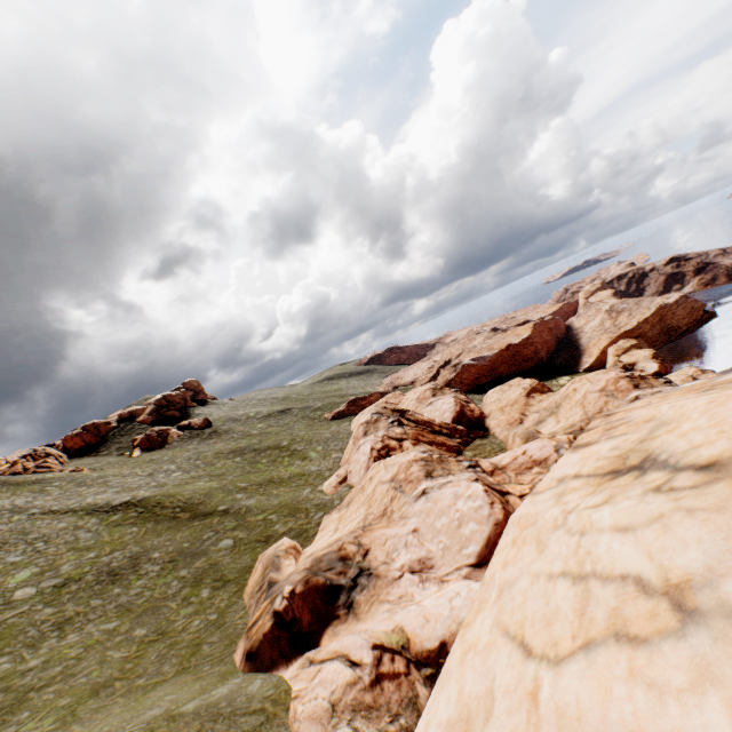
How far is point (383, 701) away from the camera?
45.2 ft

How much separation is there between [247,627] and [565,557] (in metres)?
22.3

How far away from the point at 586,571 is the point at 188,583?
3037cm

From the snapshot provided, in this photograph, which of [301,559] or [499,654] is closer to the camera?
[499,654]

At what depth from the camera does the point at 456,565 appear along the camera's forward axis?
19.6 meters

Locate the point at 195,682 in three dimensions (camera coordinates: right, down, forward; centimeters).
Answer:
(-784, 1450, 1678)

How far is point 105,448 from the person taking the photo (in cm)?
6562

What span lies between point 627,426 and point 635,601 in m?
3.46

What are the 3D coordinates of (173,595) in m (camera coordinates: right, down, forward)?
(-13.16, 15.66, 25.00)

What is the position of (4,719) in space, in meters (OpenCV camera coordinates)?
(-15.80, 15.45, 15.98)

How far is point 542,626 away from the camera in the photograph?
3.12m

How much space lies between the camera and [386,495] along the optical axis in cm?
2767

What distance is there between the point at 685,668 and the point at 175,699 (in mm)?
20536

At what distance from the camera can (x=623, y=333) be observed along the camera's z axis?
216 ft

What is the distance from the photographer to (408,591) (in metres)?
19.0

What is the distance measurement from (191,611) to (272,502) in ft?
46.1

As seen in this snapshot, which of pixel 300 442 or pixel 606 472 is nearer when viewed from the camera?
pixel 606 472

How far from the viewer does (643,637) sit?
236cm

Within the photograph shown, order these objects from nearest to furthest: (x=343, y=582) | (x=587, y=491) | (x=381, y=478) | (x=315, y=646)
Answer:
(x=587, y=491)
(x=315, y=646)
(x=343, y=582)
(x=381, y=478)

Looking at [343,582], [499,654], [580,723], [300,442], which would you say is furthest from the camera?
[300,442]

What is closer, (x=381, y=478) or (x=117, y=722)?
(x=117, y=722)

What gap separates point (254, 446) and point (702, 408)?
195 ft

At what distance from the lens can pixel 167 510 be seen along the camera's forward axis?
3622 centimetres
